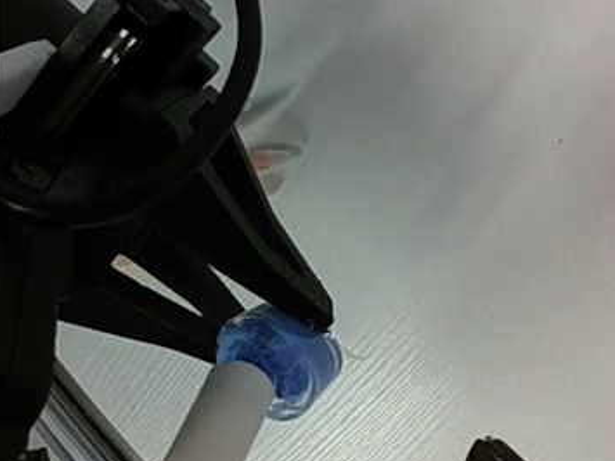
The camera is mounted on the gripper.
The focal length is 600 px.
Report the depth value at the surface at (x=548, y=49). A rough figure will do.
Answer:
Approximately 31 centimeters.
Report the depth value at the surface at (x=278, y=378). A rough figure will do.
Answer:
Approximately 15 centimeters.
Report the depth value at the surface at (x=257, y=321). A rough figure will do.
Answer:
Approximately 16 centimeters.
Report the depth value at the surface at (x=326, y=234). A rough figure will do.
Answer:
Approximately 34 centimeters.
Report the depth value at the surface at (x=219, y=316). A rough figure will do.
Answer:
Approximately 18 centimeters.
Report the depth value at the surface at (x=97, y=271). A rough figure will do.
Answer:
Approximately 15 centimeters.
